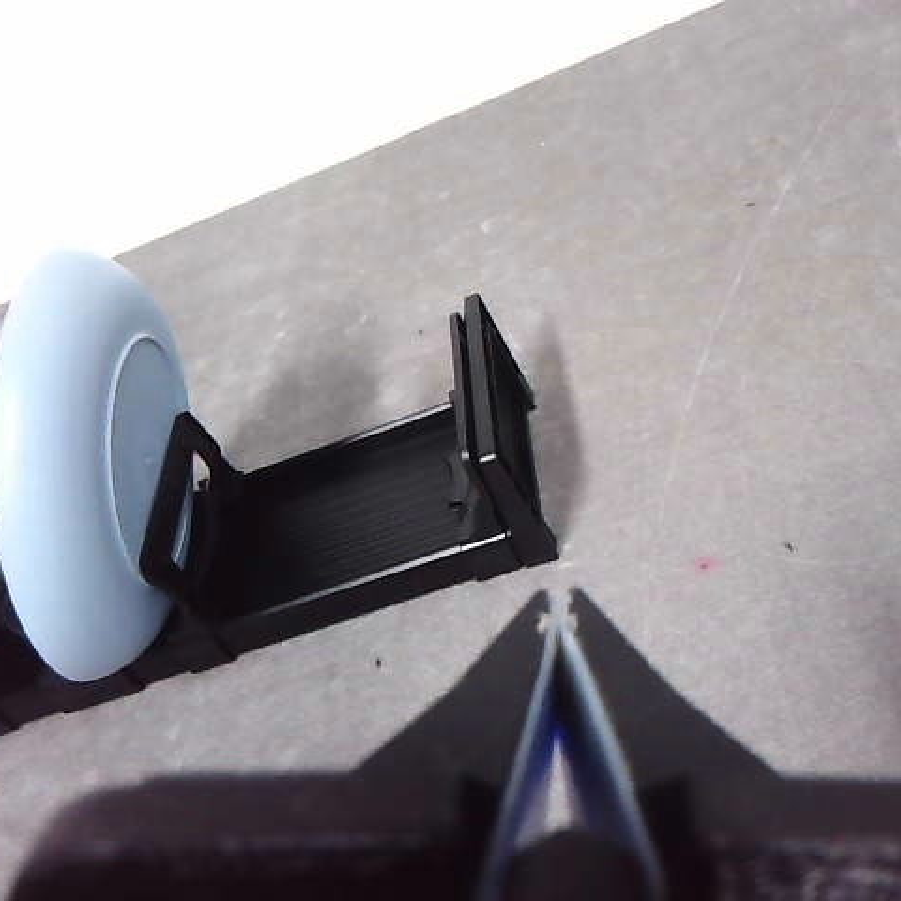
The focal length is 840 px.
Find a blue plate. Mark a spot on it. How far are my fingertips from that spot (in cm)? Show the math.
Where the fingertips would meet: at (558, 611), depth ≈ 13.4 cm
Blue plate: at (76, 470), depth ≈ 32.6 cm
Ahead = object depth − fingertip depth = 32.6 − 13.4 = 19.2 cm
Right of the fingertips ≈ -18.5 cm
Down from the fingertips ≈ -1.7 cm
Total distance = √(ahead² + right² + down²) = √(19.2² + (-18.5)² + (-1.7)²) = 26.7 cm
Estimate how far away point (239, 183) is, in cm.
77.3
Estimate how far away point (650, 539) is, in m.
0.391
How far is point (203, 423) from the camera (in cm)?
57.3
